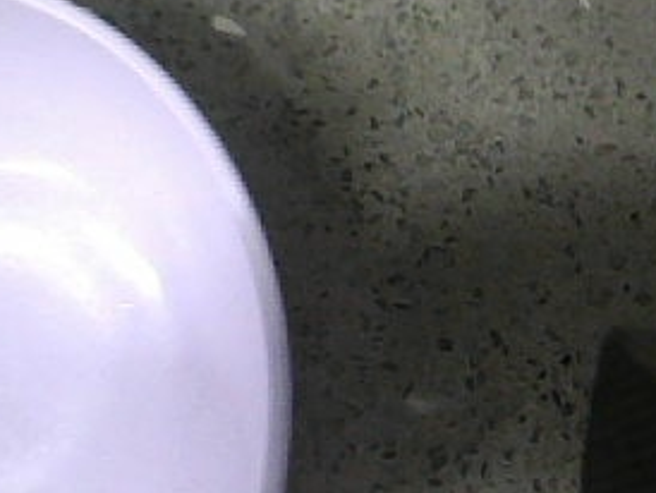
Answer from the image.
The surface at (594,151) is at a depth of 9 in.
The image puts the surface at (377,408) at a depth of 9 in.
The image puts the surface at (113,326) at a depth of 9 in.
